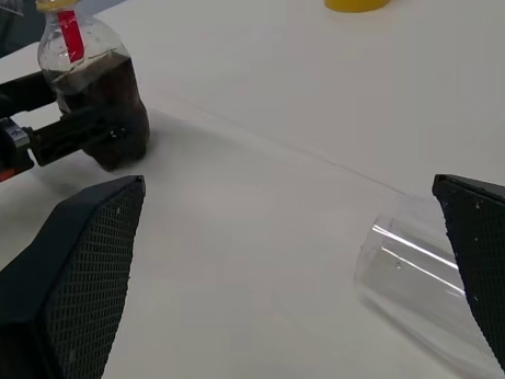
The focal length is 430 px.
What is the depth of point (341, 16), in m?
0.533
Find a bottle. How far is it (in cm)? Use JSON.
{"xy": [83, 57], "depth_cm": 31.4}
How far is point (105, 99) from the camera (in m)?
0.328
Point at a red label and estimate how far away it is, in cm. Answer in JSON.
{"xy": [67, 16], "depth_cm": 31.2}
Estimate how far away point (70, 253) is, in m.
0.065
